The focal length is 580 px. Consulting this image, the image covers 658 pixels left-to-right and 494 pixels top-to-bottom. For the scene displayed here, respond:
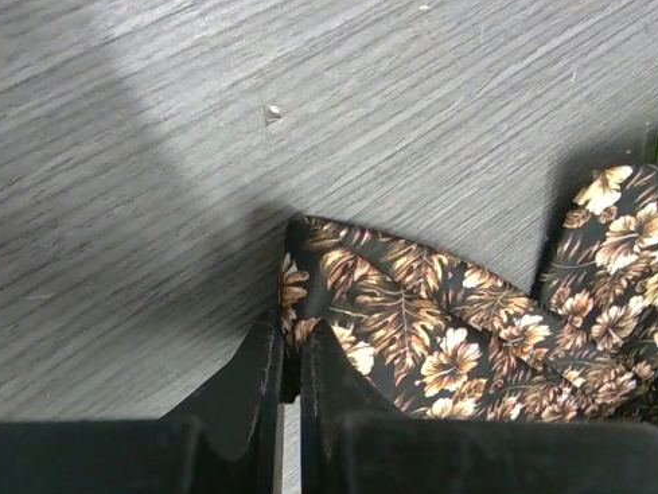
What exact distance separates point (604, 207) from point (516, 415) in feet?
0.267

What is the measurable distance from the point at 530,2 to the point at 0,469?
0.531 feet

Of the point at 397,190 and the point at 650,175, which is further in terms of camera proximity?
the point at 650,175

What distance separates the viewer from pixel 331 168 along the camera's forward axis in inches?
5.53

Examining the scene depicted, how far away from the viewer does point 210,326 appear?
0.457 ft

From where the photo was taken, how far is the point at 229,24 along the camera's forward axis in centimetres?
11.2

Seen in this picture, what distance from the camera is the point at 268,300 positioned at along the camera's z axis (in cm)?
14.6

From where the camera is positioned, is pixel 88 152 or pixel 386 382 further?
pixel 386 382

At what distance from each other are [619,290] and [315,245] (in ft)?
0.480

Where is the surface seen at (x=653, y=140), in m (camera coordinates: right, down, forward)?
(0.119, -0.039, 0.219)

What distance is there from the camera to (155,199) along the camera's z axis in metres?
0.118

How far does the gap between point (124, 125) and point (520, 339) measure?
152 mm

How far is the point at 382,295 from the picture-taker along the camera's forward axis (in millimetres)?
156

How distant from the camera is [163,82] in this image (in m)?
0.109

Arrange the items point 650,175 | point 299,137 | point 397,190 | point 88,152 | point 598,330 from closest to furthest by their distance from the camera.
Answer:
point 88,152
point 299,137
point 397,190
point 650,175
point 598,330

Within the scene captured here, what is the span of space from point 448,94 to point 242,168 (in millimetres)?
60

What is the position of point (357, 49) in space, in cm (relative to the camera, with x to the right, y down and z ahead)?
(0.6, -4.4, 13.1)

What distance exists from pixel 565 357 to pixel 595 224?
57 millimetres

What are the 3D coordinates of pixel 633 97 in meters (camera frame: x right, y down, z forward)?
(0.102, -0.050, 0.200)

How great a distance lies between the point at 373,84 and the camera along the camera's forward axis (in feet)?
0.450

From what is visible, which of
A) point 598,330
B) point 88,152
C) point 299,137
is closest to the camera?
point 88,152

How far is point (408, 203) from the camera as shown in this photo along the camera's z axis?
16.0cm

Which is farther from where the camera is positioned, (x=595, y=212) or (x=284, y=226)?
(x=595, y=212)
